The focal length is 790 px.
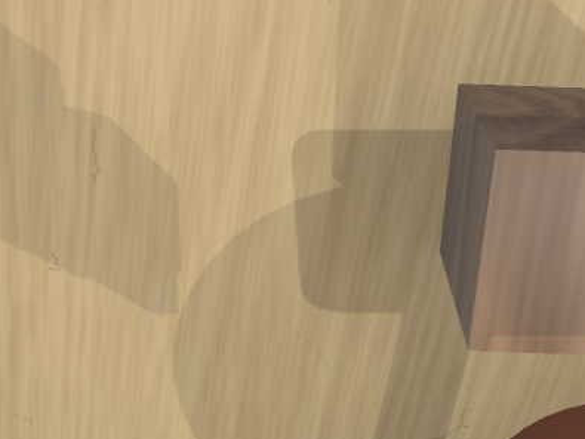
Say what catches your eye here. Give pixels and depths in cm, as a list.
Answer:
- block (578,220): 12.8 cm

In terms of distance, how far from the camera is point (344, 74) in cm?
15.8

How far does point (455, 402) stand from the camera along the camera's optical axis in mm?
191

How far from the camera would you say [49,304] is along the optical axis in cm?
18.3

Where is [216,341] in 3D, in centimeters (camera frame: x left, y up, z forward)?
(1.8, -2.9, 18.6)

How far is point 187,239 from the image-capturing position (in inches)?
6.88

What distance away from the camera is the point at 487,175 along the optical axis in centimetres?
12.8

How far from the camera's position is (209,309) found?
182 millimetres

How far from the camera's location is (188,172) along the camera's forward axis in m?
0.168

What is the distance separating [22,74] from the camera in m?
0.160
